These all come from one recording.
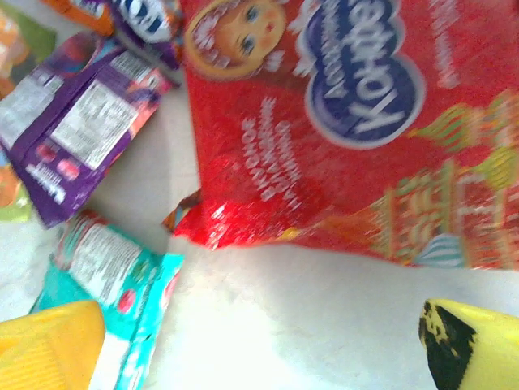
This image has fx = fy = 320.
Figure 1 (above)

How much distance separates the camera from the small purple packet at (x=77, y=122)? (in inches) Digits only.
10.5

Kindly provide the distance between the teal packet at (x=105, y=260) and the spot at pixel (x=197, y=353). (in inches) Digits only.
4.1

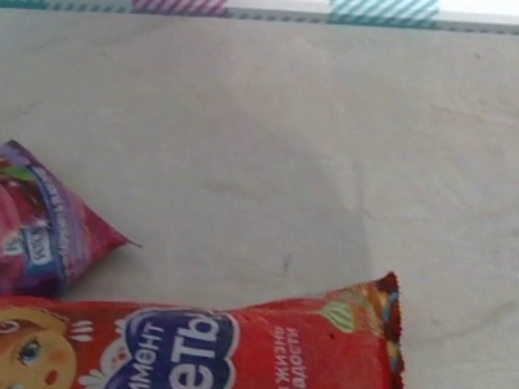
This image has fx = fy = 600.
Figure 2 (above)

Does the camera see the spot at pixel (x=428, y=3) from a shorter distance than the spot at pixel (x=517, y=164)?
No

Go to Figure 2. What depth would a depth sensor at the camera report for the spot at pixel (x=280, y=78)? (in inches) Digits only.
17.8

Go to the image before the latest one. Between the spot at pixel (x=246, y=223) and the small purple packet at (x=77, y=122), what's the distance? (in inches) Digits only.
7.1

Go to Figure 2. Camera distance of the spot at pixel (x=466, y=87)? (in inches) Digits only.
17.1

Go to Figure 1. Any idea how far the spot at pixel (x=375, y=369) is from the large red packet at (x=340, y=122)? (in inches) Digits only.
6.6

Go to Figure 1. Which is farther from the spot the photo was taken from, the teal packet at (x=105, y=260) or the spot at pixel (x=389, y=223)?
teal packet at (x=105, y=260)

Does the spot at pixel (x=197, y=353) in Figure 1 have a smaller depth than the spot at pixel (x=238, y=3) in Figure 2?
Yes

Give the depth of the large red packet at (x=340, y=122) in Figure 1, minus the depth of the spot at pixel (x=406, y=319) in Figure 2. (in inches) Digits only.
-5.6

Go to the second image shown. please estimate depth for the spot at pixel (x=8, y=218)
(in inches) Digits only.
13.3

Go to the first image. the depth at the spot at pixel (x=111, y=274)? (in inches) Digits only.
9.5

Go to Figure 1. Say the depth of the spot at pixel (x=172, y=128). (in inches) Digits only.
11.2

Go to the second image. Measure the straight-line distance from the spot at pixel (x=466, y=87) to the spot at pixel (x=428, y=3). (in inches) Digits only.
3.7

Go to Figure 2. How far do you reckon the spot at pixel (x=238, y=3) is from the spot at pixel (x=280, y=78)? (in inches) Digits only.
4.2

